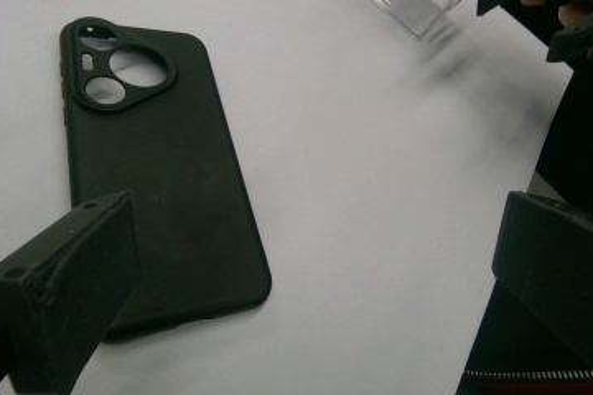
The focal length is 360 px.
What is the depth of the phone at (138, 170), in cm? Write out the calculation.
True span ≈ 7.8 cm
Opposite edges: (70, 189), (232, 145)
Span in the image = √((232 − 70)² + (189 − 145)²) = 168 px
Depth = focal length × true span ÷ span in the image = 360 × 7.8 ÷ 168 = 16.7 cm
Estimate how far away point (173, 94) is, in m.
0.189
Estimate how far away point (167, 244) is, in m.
0.151
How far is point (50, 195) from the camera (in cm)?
15.2
